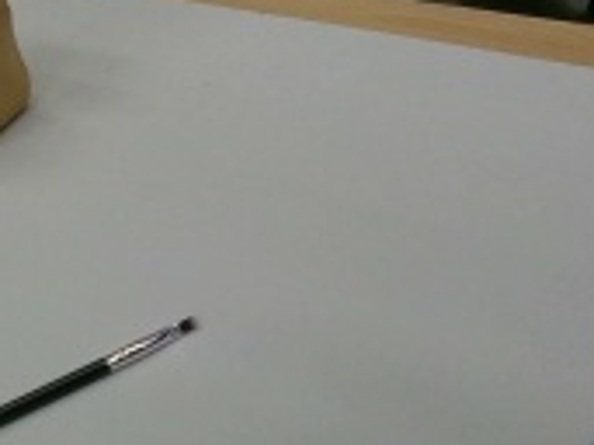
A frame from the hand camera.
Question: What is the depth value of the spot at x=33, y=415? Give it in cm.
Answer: I'd estimate 23.8 cm.

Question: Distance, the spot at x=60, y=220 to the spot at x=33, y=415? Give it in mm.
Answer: It's about 106 mm.

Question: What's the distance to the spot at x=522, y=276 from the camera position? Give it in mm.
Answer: It's 293 mm away.

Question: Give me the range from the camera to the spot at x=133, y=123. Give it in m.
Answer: Estimated at 0.383 m.

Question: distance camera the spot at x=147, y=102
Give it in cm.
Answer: 40.0 cm or so.

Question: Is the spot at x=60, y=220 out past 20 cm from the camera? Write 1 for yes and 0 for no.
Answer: 1

